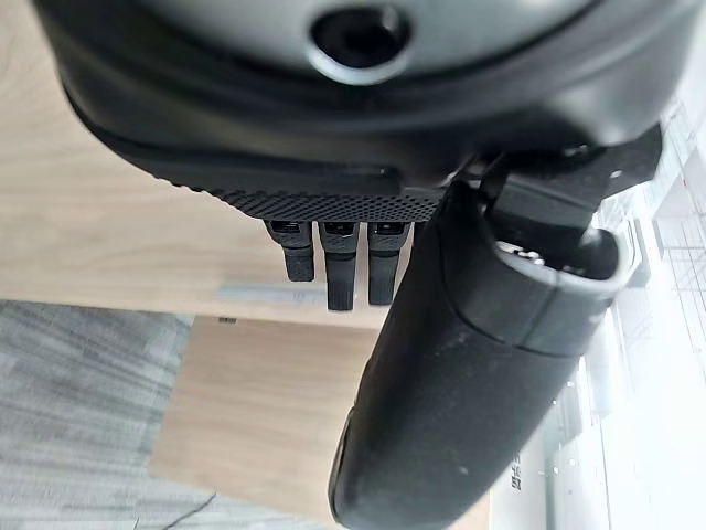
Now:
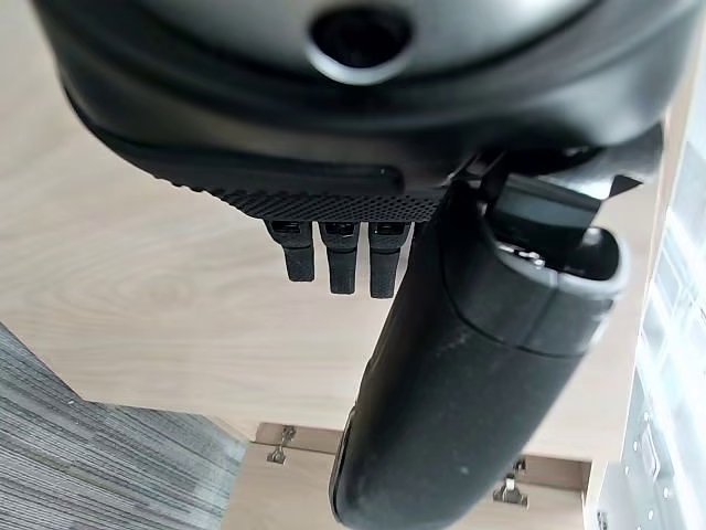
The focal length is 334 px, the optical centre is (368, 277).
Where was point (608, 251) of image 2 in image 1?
on the gripper
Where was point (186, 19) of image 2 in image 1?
on the gripper
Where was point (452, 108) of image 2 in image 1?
on the gripper
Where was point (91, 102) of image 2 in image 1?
on the gripper
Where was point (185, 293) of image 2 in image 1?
hidden
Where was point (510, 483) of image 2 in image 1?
hidden
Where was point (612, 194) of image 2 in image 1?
on the gripper
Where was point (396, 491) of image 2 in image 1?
on the gripper
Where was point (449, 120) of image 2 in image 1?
on the gripper
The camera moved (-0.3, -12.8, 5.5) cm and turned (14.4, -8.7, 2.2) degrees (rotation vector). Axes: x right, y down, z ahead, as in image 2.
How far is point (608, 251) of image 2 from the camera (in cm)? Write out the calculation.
In image 1: it moves with the camera, so can't triangulate
Estimated depth: about 5.8 cm
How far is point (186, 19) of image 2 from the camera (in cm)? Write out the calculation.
In image 1: it moves with the camera, so can't triangulate
Estimated depth: about 4.1 cm
